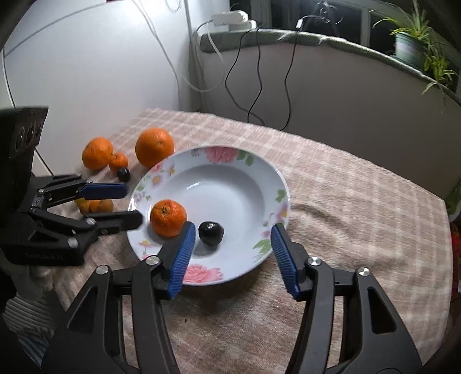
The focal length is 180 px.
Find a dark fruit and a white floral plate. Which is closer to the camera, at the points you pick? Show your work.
Dark fruit: pixel (210, 231), depth ≈ 16.2 cm
White floral plate: pixel (226, 186), depth ≈ 22.3 cm
Comparison: 16.2 < 22.3
Closer: dark fruit
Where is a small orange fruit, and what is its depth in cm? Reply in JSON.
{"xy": [168, 216], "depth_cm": 16.3}
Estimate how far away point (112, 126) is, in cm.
41.1
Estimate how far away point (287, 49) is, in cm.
38.1
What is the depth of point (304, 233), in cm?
17.5
